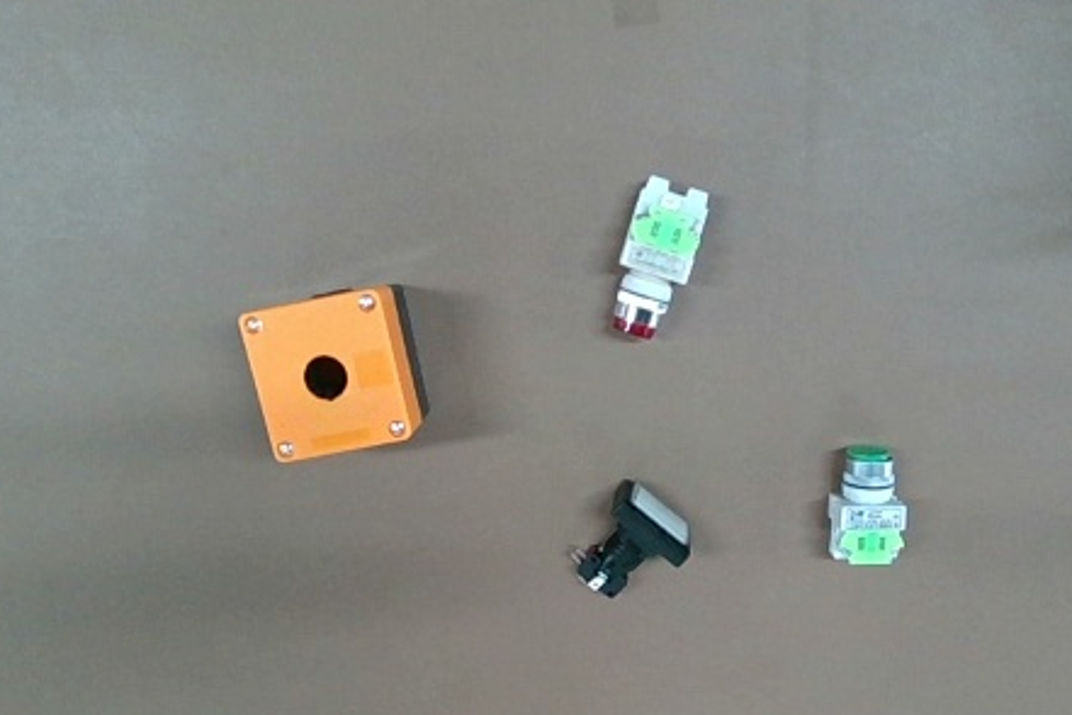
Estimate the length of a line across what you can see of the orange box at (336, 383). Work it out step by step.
Real size: about 7.6 cm
Endpoints: (319, 298), (350, 448)
Size in the image = sqrt((350 - 319)^2 + (448 - 298)^2) = 153 px
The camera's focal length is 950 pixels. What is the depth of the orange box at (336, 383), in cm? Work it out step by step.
Depth = focal length * real size / size in the image = 950 * 7.6 / 153 = 47.2 cm
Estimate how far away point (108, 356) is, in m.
0.524
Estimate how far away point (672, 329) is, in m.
0.527
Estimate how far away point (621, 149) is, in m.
0.505
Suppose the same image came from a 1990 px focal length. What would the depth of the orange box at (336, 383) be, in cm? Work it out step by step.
Depth = focal length * real size / size in the image = 1990 * 7.6 / 153 = 98.8 cm
